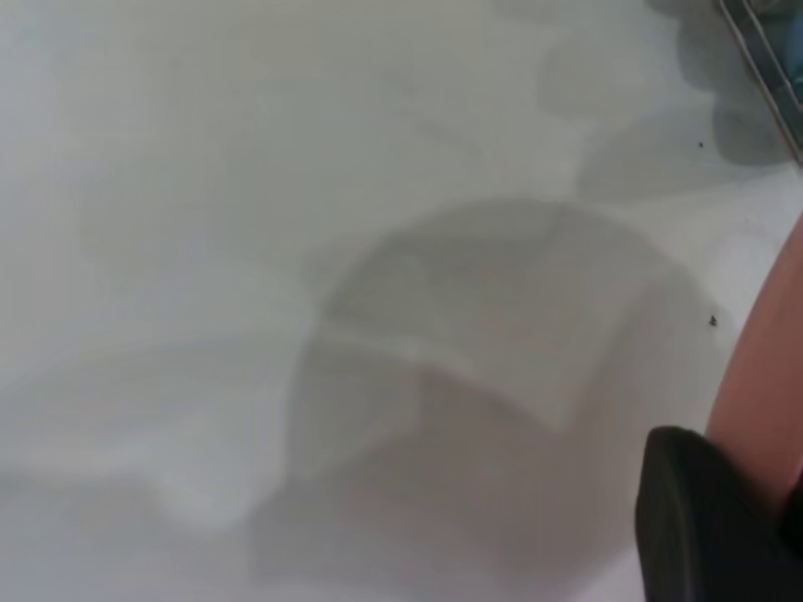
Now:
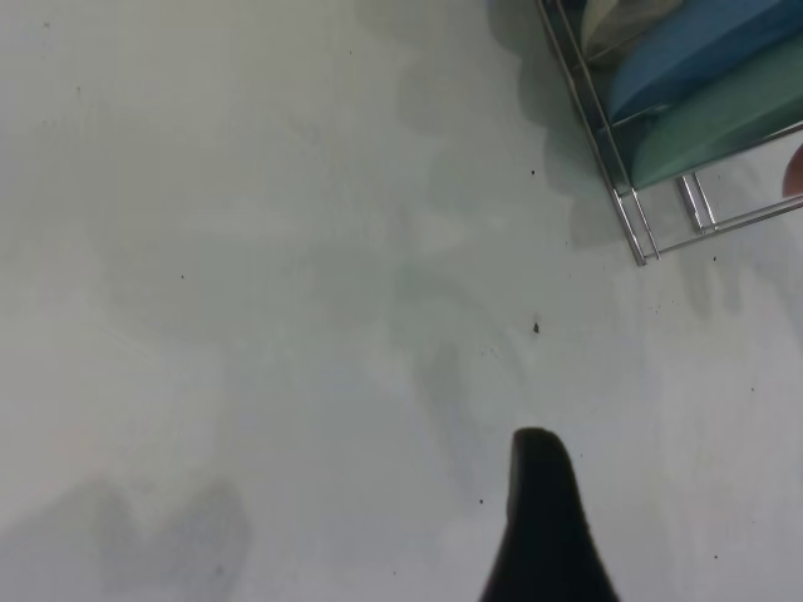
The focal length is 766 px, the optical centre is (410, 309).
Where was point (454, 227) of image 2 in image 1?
[606, 214]
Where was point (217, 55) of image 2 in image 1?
[341, 66]
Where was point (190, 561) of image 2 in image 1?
[343, 579]
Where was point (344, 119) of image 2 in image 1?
[476, 113]
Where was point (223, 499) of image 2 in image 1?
[373, 516]
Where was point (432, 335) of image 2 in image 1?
[586, 334]
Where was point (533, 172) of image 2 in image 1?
[697, 142]
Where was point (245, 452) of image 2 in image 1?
[391, 467]
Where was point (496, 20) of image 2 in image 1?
out of view
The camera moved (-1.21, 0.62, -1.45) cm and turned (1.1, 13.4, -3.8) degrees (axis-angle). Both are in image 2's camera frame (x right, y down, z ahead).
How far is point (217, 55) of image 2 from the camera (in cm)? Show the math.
Same point in image 1: (341, 66)
Lens distortion: small
Without the rotation = (341, 66) rotated by (-1.1, -13.4, 3.8) degrees = (171, 61)
Parallax in x = 171 − 217 = -46 px
Pixels from centre = 171 − 410 = -239 px
Depth = (focal length × move right − pixels from centre × move ahead) ÷ parallax = (766 × (-1.21) − (-239) × (-1.45)) ÷ (-46) = (-926.86 − 346.55) ÷ (-46) = -1273.41 ÷ (-46) = 27.7 cm
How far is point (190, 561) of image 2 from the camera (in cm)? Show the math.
Same point in image 1: (343, 579)
Lens distortion: small
Without the rotation = (343, 579) rotated by (-1.1, -13.4, 3.8) degrees = (134, 599)
Parallax in x = 134 − 190 = -56 px
Pixels from centre = 134 − 410 = -276 px
Depth = (focal length × move right − pixels from centre × move ahead) ÷ parallax = (766 × (-1.21) − (-276) × (-1.45)) ÷ (-56) = (-926.86 − 400.2) ÷ (-56) = -1327.06 ÷ (-56) = 23.7 cm
